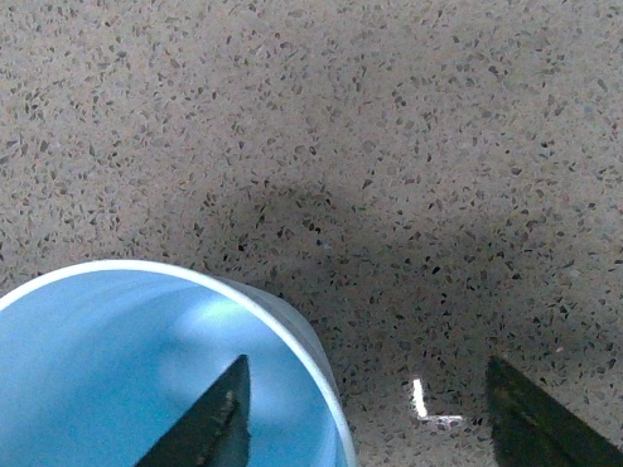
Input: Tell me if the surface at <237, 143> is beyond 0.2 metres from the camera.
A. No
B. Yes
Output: A. No
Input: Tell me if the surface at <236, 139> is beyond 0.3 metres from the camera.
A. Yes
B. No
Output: B. No
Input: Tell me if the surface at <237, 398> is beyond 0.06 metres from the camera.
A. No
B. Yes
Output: B. Yes
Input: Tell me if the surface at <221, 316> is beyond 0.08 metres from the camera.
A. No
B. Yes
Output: B. Yes
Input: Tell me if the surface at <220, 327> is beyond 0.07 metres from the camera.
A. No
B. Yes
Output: B. Yes
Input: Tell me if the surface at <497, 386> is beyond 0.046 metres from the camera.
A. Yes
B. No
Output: A. Yes
